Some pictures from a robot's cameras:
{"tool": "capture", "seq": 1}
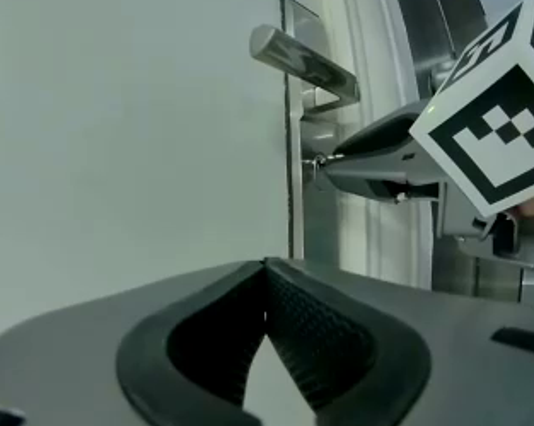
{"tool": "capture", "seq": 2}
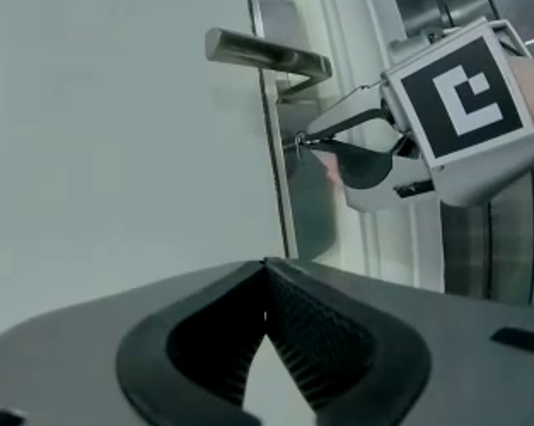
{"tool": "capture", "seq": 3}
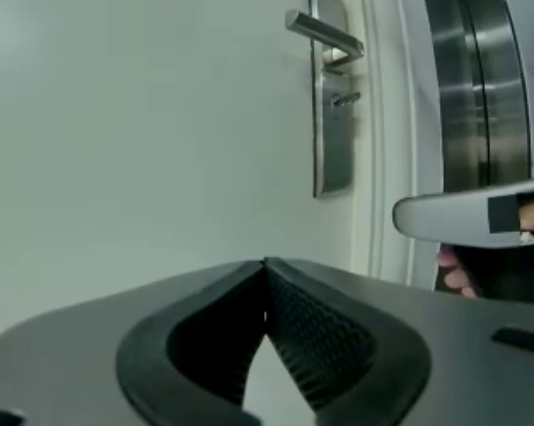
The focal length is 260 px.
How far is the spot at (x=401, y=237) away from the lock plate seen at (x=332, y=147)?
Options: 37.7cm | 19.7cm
19.7cm
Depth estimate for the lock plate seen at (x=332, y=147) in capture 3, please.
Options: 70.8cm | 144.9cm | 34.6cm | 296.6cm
34.6cm
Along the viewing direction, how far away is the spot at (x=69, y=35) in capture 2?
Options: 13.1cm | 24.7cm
13.1cm
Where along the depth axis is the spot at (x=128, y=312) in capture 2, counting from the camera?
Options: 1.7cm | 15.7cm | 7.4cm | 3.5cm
7.4cm
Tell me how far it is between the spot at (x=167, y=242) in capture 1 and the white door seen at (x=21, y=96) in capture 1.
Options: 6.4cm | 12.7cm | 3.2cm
12.7cm
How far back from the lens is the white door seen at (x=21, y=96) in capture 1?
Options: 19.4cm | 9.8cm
9.8cm
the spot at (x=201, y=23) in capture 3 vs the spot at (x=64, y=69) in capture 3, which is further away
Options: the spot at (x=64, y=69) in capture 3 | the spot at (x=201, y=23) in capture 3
the spot at (x=201, y=23) in capture 3
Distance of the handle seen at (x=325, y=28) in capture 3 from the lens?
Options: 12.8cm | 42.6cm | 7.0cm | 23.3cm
23.3cm
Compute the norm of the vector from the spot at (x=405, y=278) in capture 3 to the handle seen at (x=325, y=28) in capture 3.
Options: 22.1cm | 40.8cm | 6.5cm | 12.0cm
40.8cm
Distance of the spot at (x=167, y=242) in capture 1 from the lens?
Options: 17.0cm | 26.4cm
17.0cm
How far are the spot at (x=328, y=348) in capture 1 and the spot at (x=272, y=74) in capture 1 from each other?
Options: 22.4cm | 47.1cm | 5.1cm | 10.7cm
22.4cm
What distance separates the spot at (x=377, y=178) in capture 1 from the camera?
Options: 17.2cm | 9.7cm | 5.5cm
17.2cm
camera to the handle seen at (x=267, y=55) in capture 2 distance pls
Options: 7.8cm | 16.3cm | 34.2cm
16.3cm
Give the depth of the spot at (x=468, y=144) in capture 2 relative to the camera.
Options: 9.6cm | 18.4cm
9.6cm
